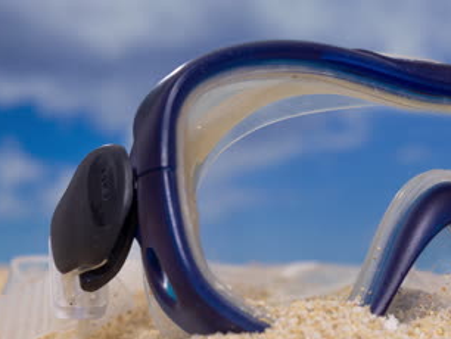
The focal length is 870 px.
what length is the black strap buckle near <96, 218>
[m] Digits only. 0.038
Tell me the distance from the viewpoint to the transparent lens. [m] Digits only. 0.257
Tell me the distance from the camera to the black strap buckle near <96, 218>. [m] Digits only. 0.225
